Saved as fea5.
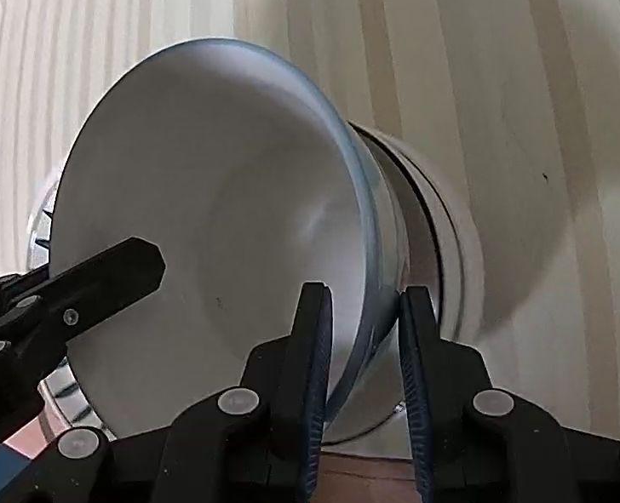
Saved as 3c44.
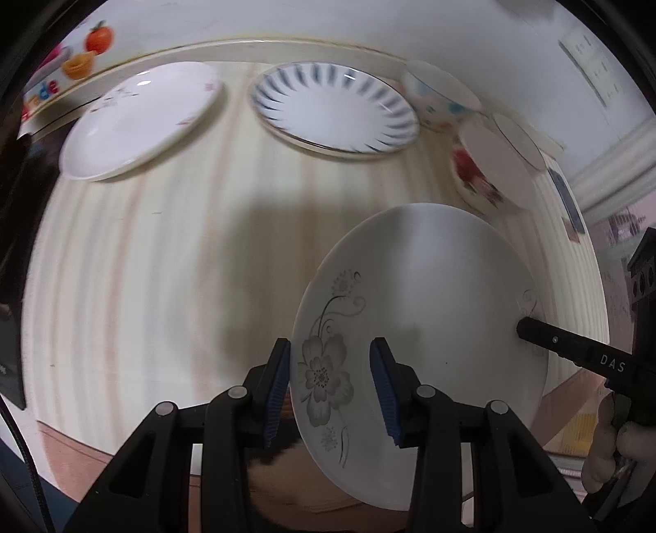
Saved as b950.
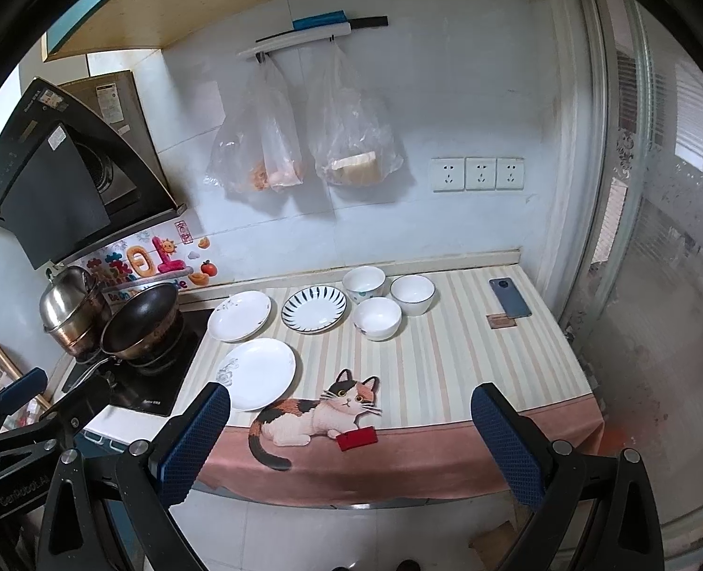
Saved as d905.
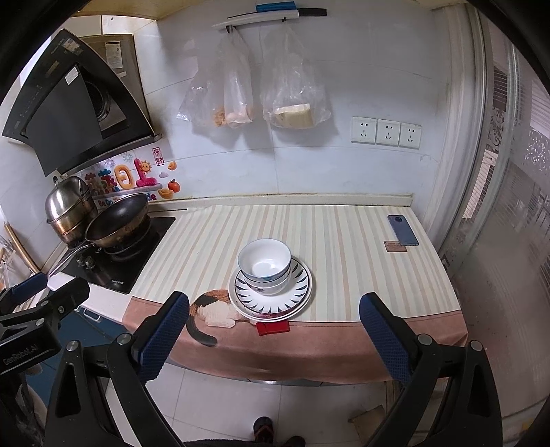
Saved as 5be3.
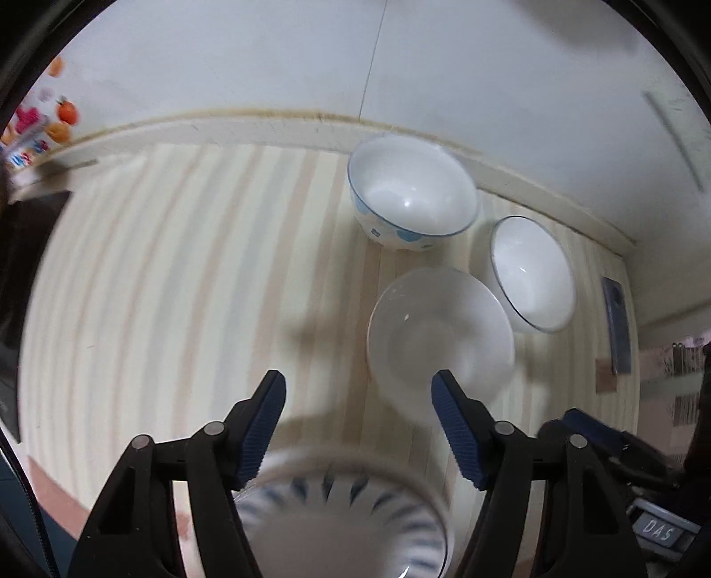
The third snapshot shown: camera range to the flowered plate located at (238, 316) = 0.828 m.
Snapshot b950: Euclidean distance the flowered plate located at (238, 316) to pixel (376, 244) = 0.459 m.
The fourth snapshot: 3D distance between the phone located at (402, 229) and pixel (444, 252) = 0.228 m.
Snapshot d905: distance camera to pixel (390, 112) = 0.529 m.
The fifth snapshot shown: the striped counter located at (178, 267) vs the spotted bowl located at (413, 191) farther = The spotted bowl.
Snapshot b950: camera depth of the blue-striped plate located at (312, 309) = 0.802 m.
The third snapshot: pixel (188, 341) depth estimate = 0.772 m.
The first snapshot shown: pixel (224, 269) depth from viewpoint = 0.200 m.
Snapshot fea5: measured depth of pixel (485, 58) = 0.204 m.
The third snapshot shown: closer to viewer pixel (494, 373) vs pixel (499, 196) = Pixel (494, 373).
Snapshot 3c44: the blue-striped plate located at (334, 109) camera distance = 0.247 m.
